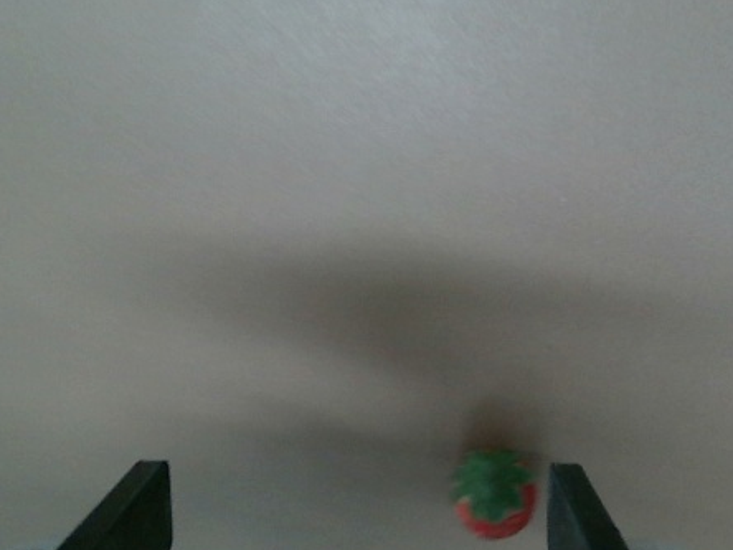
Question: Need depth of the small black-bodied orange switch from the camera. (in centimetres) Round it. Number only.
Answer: Not found.

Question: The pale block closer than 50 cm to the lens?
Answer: No pale block in this image.

